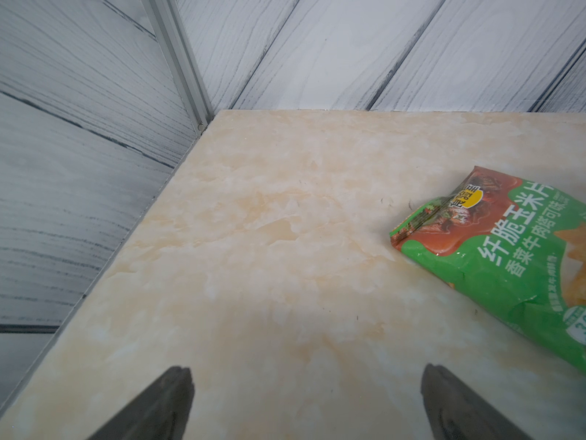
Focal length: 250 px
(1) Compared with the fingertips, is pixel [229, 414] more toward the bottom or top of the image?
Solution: bottom
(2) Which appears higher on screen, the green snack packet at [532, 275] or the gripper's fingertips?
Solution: the green snack packet at [532, 275]
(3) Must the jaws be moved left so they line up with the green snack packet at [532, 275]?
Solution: no
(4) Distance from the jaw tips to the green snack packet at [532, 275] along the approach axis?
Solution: 0.06 meters
